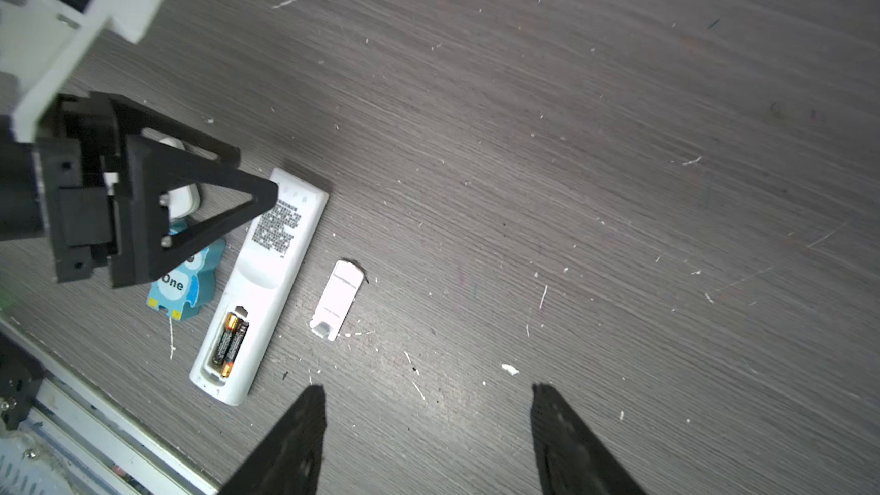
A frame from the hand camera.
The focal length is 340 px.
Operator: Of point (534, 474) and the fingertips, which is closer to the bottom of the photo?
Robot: Point (534, 474) is nearer the bottom of the photo than the fingertips.
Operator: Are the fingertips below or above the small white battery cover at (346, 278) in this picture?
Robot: In the picture, the fingertips are below the small white battery cover at (346, 278).
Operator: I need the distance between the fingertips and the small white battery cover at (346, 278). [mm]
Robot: Around 196 millimeters to the small white battery cover at (346, 278).
